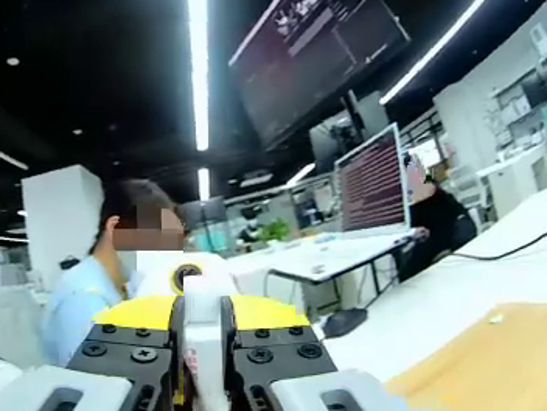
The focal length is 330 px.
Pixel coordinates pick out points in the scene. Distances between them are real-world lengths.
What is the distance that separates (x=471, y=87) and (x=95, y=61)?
554.8 centimetres

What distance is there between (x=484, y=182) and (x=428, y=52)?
1.95 metres

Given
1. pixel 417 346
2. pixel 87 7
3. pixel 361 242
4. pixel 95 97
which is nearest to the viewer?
pixel 417 346

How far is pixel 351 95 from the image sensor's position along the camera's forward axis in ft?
2.95

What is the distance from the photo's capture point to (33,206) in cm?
389.0

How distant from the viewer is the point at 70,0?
1676 millimetres

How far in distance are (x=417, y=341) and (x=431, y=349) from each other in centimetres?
4.4

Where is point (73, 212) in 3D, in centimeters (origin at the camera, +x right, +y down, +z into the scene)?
(-276.6, 19.1, 400.4)

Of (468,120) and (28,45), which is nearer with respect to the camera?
(28,45)

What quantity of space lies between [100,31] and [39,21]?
52.9cm

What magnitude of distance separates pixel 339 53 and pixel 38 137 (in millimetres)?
3877

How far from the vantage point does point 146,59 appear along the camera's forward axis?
262.4cm

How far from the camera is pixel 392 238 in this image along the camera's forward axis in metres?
0.70

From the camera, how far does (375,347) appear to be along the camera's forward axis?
45.1 centimetres

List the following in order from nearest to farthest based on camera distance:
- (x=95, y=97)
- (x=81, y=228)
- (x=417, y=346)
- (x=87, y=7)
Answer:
(x=417, y=346)
(x=87, y=7)
(x=95, y=97)
(x=81, y=228)

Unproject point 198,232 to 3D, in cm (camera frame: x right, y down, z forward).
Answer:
(-102.5, 38.8, 444.6)

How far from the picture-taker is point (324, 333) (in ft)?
1.85

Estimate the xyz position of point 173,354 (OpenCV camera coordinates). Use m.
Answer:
(-0.024, 0.041, 0.079)

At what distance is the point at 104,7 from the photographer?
187.0 centimetres

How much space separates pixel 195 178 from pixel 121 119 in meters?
1.96

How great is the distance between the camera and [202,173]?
5280 mm

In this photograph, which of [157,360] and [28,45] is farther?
[28,45]

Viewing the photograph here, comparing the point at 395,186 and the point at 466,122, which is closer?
the point at 395,186
